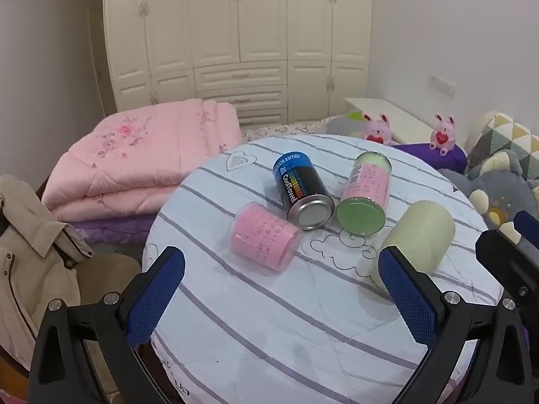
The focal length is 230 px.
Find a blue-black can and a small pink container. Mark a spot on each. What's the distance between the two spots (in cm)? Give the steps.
Blue-black can: pixel (309, 205), depth ≈ 28.1 cm
Small pink container: pixel (265, 238), depth ≈ 23.6 cm
Difference in the image plane ≈ 5.9 cm
Depth difference = 28.1 - 23.6 = 4.5 cm
Straight-line distance = √(difference in the image plane² + depth difference²) = √(5.9² + 4.5²) = 7.4 cm
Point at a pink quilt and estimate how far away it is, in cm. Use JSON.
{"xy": [125, 168], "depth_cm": 72.0}
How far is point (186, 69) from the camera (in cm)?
167.1
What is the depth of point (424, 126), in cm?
129.9
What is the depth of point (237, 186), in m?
0.39
